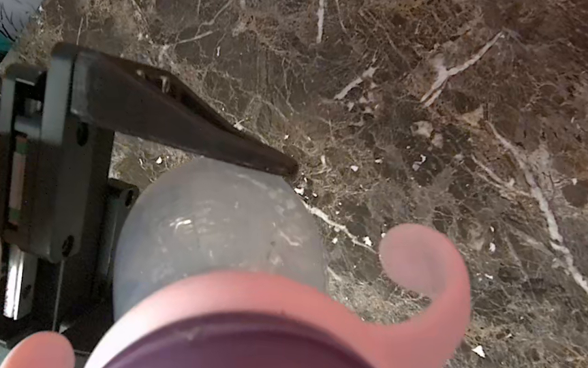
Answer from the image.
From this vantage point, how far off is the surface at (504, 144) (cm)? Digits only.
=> 36.6
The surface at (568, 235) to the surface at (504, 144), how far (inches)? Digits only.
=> 2.8
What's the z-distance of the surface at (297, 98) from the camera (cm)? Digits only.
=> 43.7
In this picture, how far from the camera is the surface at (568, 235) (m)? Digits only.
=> 0.339
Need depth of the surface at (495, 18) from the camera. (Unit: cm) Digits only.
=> 38.8
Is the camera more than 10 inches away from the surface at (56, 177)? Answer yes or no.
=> No.
